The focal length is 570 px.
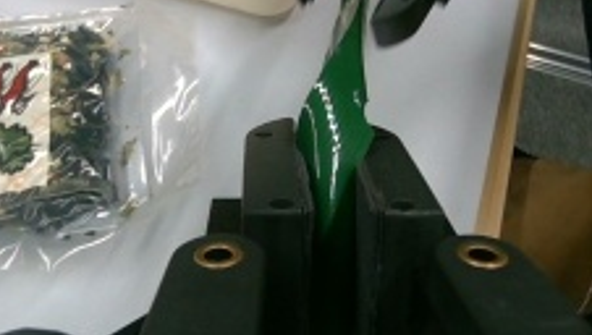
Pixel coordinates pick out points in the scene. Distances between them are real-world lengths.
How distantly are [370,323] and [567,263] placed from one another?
0.983ft

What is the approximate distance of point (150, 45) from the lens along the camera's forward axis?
1.150 feet

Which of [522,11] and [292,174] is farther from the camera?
[522,11]

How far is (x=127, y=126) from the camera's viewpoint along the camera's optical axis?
30.3 centimetres

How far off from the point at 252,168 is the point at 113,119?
22.5cm

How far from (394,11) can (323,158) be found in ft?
0.251

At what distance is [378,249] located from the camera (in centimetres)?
8.3

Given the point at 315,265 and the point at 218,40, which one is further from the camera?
the point at 218,40

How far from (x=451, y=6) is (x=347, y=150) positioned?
32.6cm

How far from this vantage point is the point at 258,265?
7.5 cm

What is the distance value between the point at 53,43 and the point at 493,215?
0.268 meters

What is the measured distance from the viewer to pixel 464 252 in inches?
3.02

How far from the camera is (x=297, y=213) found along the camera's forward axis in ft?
0.277

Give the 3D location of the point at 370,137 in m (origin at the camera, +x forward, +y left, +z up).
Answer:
(0.102, -0.013, 0.005)

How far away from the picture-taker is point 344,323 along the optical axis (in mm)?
94

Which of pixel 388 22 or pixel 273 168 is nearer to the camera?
pixel 273 168

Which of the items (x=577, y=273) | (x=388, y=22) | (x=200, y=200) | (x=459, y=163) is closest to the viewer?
(x=388, y=22)

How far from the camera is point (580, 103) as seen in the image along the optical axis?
1321 mm

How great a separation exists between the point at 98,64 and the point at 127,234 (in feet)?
0.357

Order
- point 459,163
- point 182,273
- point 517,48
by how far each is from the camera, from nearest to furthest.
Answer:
point 182,273
point 459,163
point 517,48

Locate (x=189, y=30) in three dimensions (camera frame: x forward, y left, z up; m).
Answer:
(0.364, 0.068, 0.087)

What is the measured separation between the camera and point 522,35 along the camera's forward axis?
15.04 inches

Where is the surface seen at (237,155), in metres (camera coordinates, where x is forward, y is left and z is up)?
(0.309, 0.032, 0.006)
